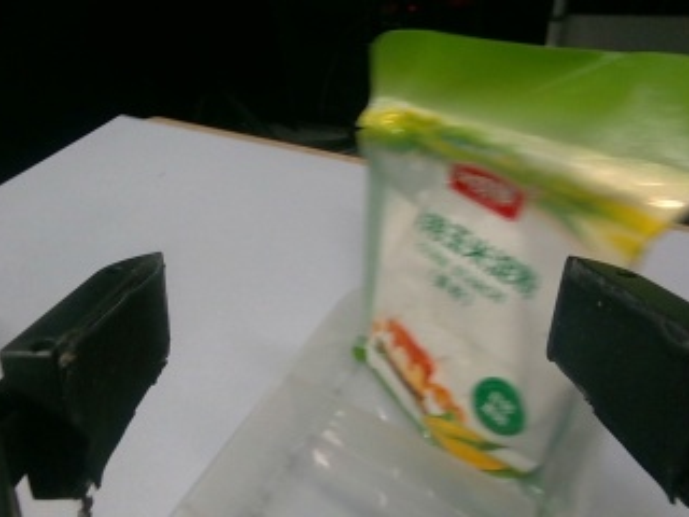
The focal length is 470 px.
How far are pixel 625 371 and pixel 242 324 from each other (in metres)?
0.31

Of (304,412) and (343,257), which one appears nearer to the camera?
(304,412)

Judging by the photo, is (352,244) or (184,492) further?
(352,244)

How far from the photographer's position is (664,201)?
152mm

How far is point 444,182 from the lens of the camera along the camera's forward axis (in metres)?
0.21

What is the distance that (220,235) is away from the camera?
442mm

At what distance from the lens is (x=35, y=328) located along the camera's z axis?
0.06 metres

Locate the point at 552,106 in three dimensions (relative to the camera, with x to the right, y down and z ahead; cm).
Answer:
(7.7, -5.7, 18.0)

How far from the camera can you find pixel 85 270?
425mm

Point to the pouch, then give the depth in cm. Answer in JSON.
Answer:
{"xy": [470, 268], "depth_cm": 20.7}

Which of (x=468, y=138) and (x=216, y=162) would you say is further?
(x=216, y=162)

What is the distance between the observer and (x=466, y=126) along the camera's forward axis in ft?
0.65

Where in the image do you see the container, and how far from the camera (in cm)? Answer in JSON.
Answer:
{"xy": [319, 453], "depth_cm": 27.4}

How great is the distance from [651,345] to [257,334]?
0.982 feet

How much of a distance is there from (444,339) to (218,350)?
0.605 ft

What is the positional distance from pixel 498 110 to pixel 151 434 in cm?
27.4

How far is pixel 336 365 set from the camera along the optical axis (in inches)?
12.43

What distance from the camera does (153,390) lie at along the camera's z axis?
1.045 feet

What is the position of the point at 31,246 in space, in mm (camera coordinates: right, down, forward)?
(-325, -12, 461)
